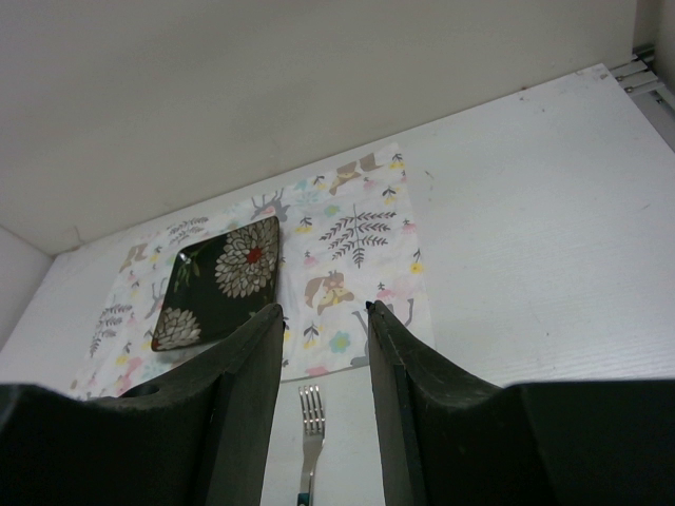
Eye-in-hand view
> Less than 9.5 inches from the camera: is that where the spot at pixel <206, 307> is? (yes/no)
No.
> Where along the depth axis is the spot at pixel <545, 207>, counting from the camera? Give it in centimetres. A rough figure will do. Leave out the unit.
47
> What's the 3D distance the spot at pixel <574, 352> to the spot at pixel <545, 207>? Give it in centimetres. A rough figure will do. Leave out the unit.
18
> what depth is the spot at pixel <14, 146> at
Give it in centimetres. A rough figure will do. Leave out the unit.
70
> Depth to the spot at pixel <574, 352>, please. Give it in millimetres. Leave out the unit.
364
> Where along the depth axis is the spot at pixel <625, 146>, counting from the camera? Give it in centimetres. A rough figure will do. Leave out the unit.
47
